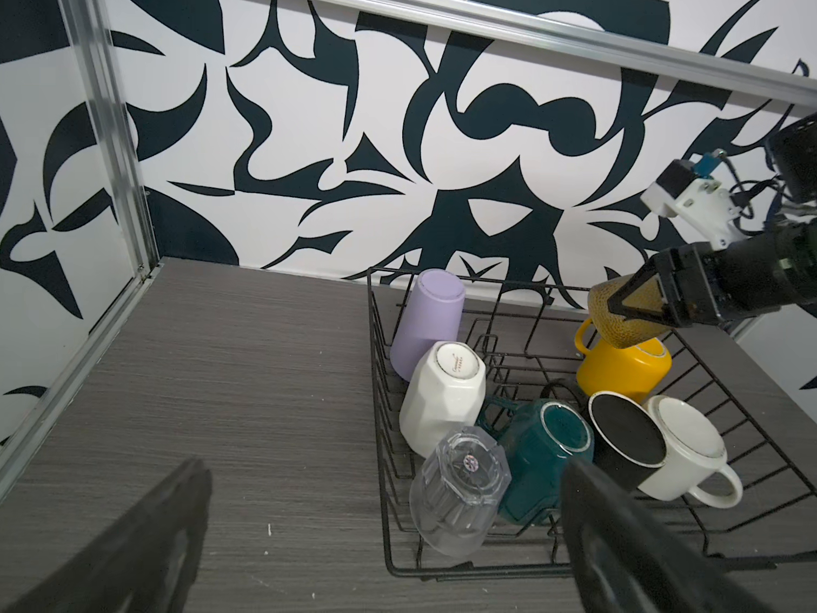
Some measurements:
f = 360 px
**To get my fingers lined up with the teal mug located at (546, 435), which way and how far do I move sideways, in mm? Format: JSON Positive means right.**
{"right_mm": 150}

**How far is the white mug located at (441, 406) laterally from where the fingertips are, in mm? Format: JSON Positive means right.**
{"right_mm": 63}

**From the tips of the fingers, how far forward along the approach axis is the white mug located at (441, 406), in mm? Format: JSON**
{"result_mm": 200}

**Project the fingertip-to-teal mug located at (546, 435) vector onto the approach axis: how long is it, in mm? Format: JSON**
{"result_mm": 165}

